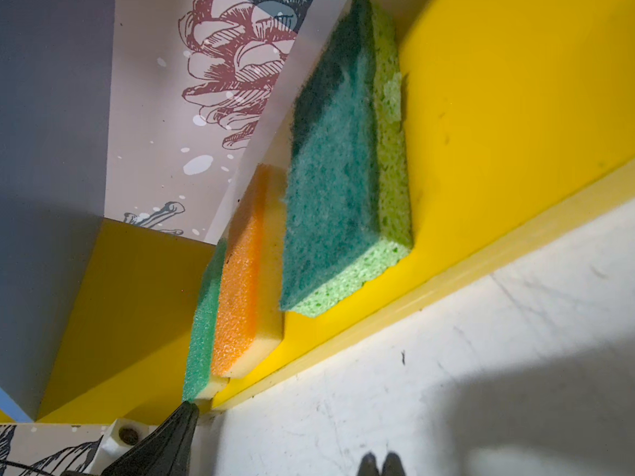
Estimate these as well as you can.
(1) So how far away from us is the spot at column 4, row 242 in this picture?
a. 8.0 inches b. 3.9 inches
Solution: a
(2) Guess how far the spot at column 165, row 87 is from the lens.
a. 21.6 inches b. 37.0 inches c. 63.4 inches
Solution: a
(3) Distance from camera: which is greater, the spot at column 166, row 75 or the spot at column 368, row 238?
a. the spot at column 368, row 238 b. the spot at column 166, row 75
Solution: b
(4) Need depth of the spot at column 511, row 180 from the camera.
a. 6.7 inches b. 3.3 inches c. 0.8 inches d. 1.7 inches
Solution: b
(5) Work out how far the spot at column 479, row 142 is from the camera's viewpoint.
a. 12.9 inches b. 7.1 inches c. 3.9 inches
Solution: c
